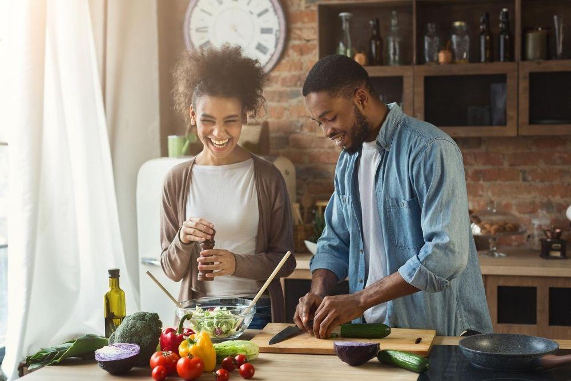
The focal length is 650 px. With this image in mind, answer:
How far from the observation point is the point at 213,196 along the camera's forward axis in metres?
2.34

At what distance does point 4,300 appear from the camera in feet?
10.3

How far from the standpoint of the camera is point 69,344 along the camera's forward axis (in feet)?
6.12

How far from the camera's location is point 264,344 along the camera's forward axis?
1890mm

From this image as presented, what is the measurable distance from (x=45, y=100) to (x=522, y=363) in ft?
8.12

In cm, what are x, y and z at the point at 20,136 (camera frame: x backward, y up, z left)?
(-296, 25, 120)

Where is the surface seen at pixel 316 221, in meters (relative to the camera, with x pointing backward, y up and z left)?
(-3.79, -0.18, -0.18)

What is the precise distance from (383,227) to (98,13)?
7.64 ft

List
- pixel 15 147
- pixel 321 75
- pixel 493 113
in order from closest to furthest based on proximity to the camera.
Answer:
pixel 321 75
pixel 15 147
pixel 493 113

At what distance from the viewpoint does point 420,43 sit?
378cm

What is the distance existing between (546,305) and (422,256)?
169 centimetres

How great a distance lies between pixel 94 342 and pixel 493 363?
1.07 m

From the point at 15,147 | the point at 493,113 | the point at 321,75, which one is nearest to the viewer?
the point at 321,75

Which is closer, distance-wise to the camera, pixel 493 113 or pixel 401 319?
pixel 401 319

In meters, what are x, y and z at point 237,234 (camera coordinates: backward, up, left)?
(-2.30, -0.15, 0.17)

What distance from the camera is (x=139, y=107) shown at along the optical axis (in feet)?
12.8

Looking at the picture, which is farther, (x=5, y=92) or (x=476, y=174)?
(x=476, y=174)

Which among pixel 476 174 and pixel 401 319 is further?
pixel 476 174

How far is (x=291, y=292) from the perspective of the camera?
355cm

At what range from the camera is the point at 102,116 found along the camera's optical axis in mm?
3477

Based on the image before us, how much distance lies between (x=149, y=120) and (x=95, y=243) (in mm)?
931

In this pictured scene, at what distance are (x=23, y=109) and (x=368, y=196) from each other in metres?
1.70

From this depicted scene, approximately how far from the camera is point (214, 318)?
1925mm
